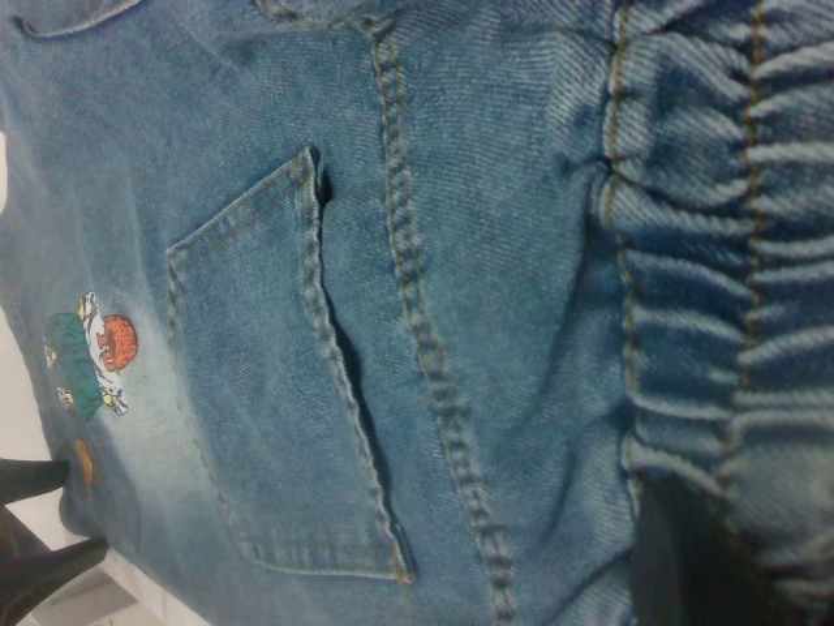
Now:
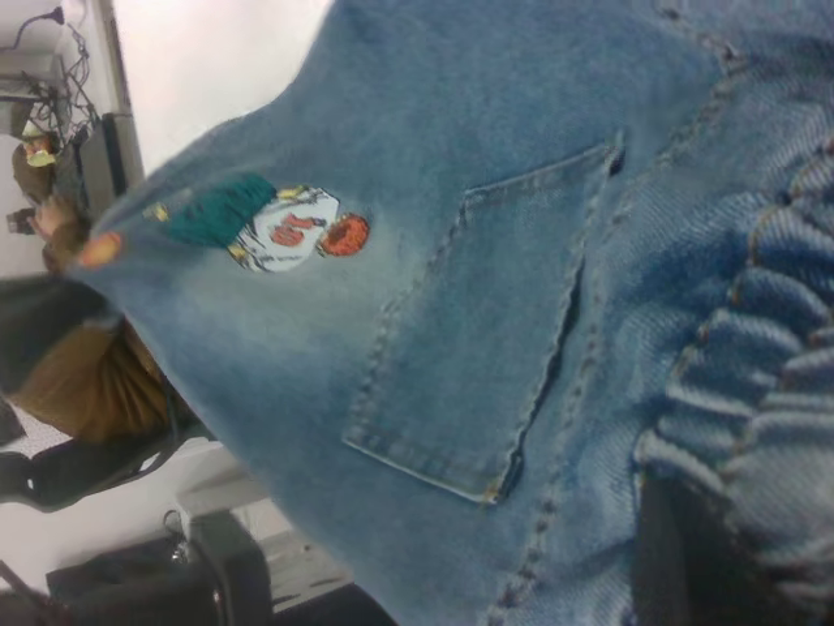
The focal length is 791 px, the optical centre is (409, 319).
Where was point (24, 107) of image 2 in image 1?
out of view
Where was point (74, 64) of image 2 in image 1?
out of view
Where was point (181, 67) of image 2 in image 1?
out of view
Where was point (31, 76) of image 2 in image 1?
out of view
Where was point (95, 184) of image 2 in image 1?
out of view
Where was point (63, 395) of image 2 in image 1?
out of view
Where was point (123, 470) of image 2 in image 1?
out of view
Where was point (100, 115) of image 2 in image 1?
out of view
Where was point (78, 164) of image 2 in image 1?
out of view
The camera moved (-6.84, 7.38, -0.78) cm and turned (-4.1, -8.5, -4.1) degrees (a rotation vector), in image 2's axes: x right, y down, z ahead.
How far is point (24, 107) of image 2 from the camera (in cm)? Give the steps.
Same point in image 1: out of view, so can't triangulate
Depth ≈ 244.7 cm
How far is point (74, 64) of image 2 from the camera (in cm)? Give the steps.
Same point in image 1: out of view, so can't triangulate
Depth ≈ 193.1 cm
